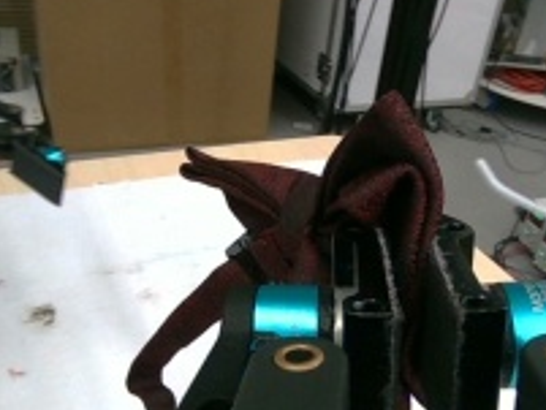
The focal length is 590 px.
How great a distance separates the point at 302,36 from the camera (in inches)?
98.31

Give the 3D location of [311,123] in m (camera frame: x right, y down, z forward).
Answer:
(0.162, -0.331, 2.439)

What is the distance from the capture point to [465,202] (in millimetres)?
2114

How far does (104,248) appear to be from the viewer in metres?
0.517

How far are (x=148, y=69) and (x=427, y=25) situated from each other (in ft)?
3.128

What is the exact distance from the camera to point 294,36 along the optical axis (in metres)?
2.556

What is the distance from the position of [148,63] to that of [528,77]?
1.944m

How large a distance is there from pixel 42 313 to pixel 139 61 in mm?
1613

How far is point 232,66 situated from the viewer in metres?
2.082

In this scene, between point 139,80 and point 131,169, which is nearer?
point 131,169

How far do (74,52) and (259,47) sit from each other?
0.597 metres

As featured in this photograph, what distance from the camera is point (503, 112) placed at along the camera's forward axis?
2942 mm

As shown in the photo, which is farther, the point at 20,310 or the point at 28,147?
the point at 20,310

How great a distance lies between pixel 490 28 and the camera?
2.610 m

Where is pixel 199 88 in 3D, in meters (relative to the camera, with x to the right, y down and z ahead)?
(-0.242, -0.394, 2.073)

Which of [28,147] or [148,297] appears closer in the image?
[28,147]

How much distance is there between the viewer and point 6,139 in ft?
1.202

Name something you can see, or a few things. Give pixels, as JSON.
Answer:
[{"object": "red fabric", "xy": [378, 183]}]
